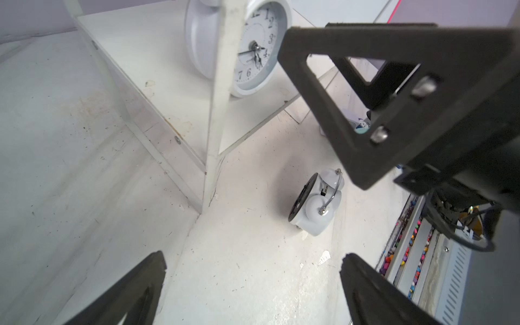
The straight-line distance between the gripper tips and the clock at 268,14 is 0.169 m.
